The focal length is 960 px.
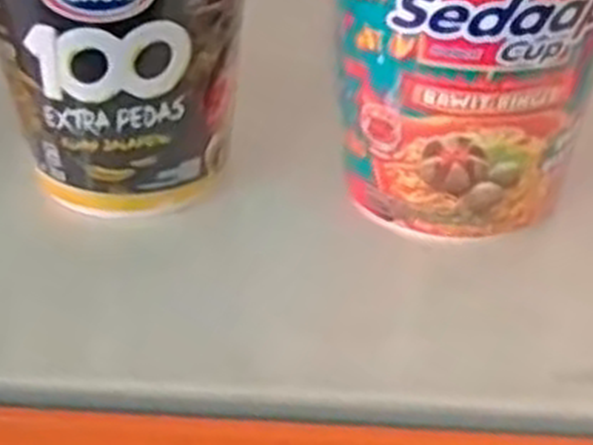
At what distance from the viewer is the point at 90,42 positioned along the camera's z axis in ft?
1.031

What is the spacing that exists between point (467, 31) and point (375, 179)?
0.235 ft

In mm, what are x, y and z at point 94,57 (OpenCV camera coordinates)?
(-66, -53, 319)

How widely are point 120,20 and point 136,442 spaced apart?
134mm

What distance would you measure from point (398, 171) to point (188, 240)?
86 millimetres

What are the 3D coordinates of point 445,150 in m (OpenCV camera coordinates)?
(0.050, -0.024, 0.328)

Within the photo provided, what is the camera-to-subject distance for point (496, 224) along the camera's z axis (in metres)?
0.348

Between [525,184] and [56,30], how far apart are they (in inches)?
6.57

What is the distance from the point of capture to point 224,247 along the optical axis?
14.42 inches

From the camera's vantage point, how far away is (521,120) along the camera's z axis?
1.059 feet

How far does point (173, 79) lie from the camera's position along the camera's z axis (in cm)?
33.1

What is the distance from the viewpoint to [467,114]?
12.54 inches

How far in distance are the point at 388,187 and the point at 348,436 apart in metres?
0.102

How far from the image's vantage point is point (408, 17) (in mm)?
306

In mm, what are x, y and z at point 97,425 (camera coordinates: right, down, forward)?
(-61, 62, 287)

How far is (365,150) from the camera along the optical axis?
1.147 feet

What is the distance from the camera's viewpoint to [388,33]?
1.031 ft
